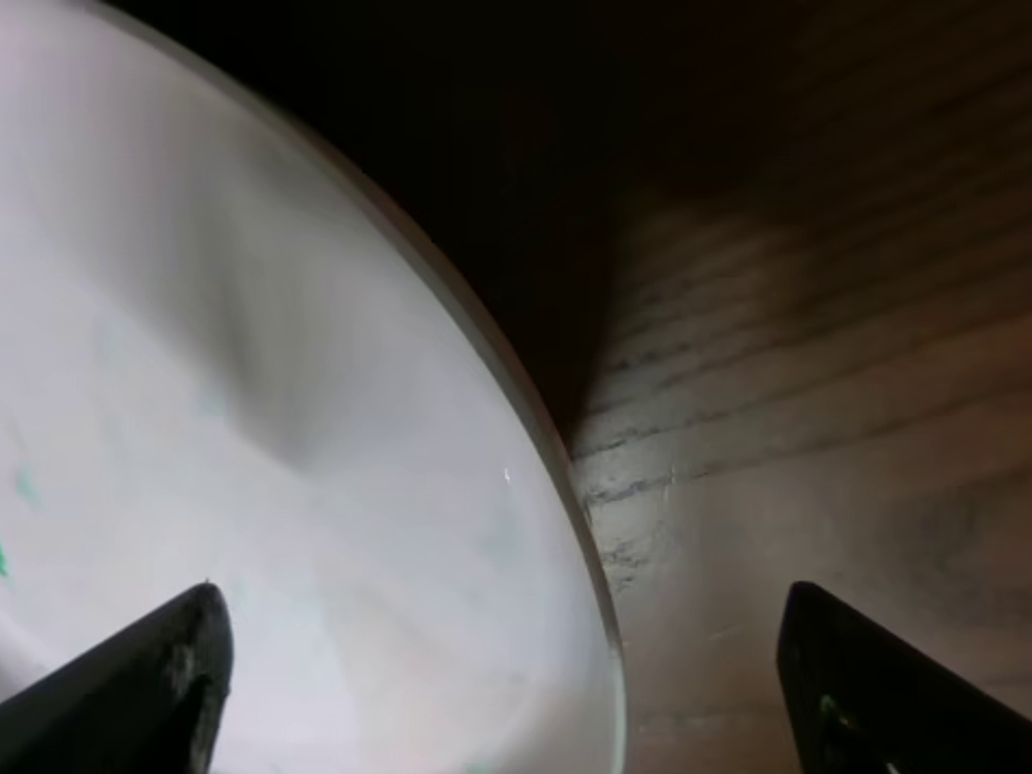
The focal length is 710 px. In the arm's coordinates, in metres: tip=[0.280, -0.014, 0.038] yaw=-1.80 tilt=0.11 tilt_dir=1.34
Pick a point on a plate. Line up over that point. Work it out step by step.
Plate: at (170, 387)
Going straight down, the gripper lands at: (523, 458)
Offset right in the picture: about -0.061 m
Offset up in the picture: about 0.020 m
Picture right, in the arm's axes = (cos(yaw), sin(yaw)) = (cos(-1.80), sin(-1.80)) = (-0.227, -0.974)
Picture up, in the arm's axes = (-sin(yaw), cos(yaw)) = (0.974, -0.227)
Move = offset right * picture right + offset up * picture up = -0.061 * (-0.227, -0.974) + 0.020 * (0.974, -0.227) = (0.033, 0.055) m
Goal = tip + move = (0.280, -0.014) + (0.033, 0.055) = (0.313, 0.041) m
Length of the move = sqrt(0.033^2 + 0.055^2) = 0.064 m
Lined up already (within 0.02 m)? 0.064 >= 0.02, so no
